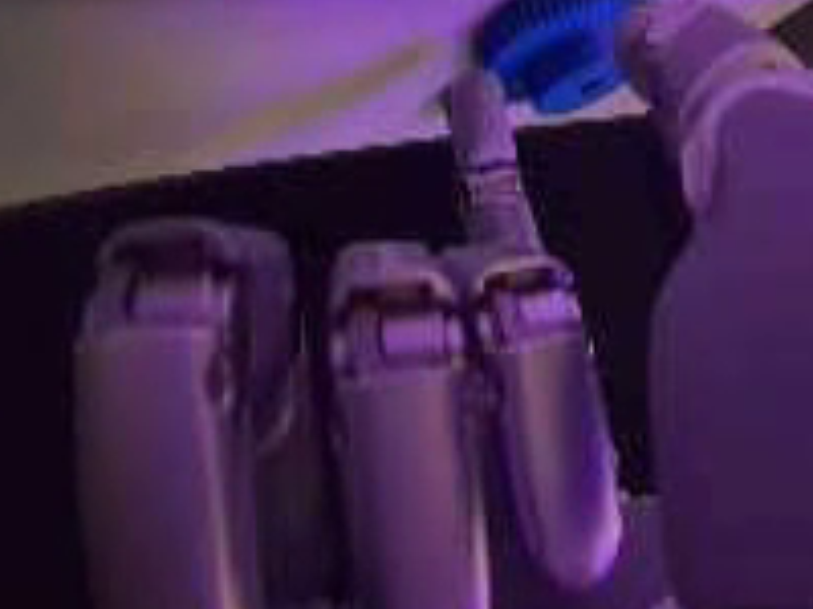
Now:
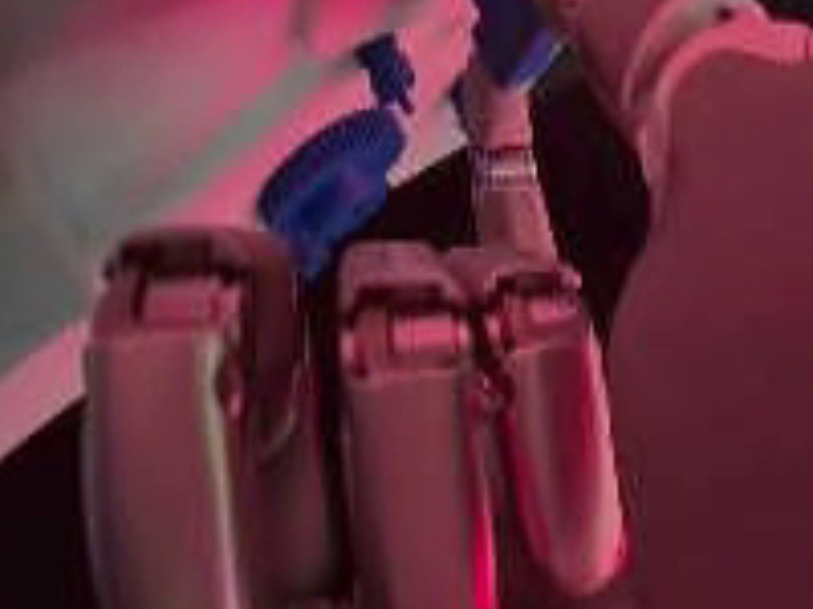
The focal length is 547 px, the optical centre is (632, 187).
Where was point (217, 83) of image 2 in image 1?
out of view
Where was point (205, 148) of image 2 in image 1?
out of view
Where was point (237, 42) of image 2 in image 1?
out of view
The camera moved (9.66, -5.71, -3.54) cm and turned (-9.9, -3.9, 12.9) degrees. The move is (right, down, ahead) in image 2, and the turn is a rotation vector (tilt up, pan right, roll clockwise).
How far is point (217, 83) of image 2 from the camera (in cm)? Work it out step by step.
Match in image 1: out of view, so can't triangulate
Estimated depth ≈ 10.7 cm
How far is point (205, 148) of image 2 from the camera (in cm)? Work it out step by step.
Match in image 1: out of view, so can't triangulate
Estimated depth ≈ 12.3 cm
